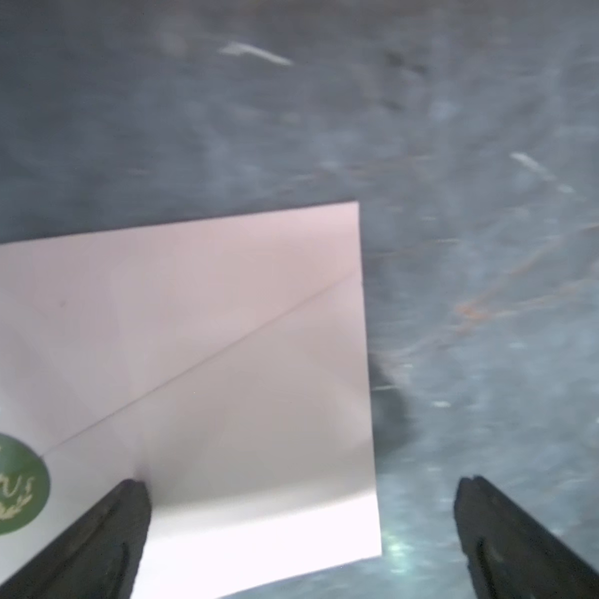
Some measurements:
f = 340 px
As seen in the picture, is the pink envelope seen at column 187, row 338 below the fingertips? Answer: no
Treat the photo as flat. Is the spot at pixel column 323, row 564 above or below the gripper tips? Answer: below
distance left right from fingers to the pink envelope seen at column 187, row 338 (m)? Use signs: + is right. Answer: -0.030
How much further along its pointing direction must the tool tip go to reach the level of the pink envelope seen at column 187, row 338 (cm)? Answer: 1.3
